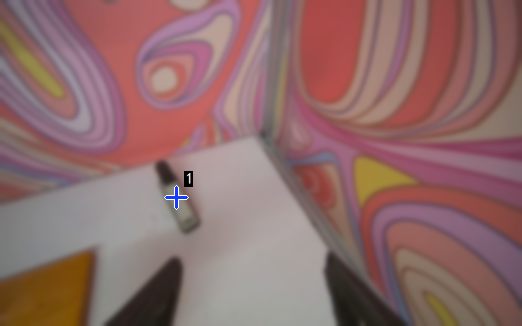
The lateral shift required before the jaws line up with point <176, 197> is 14cm to the left.
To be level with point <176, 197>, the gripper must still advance 24cm.
